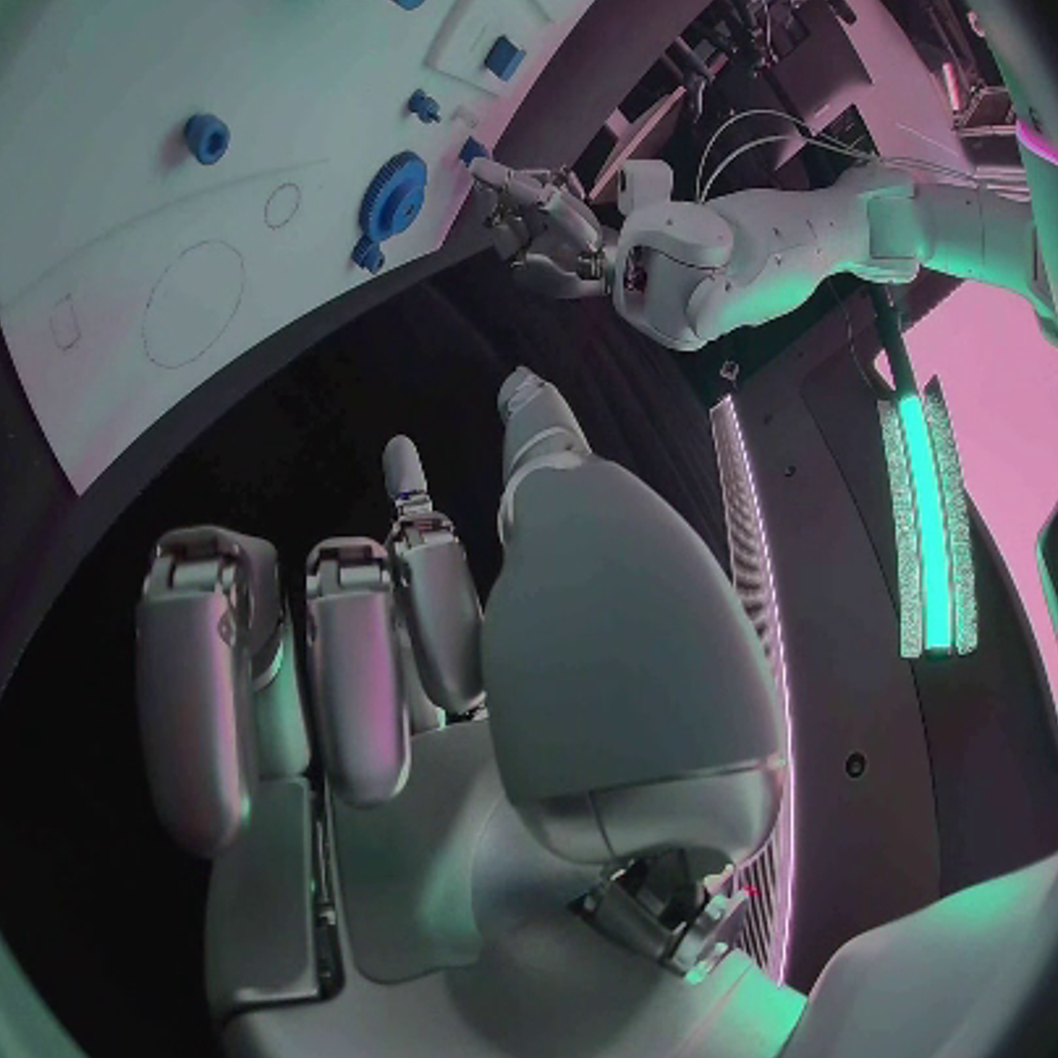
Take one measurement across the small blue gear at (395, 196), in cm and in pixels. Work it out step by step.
Real size ≈ 5.7 cm
Opposite edges: (374, 238), (417, 154)
Apparent size = √((417 - 374)² + (238 - 154)²) = 94 px
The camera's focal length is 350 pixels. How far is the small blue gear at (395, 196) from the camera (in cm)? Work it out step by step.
Distance = focal length · real size / apparent size = 350 · 5.7 / 94 = 21.2 cm
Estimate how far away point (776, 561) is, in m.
1.534
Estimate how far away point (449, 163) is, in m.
0.248
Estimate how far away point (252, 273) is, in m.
0.152
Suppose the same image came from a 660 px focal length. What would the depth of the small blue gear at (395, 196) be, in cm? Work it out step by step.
Distance = focal length · real size / apparent size = 660 · 5.7 / 94 = 40.0 cm
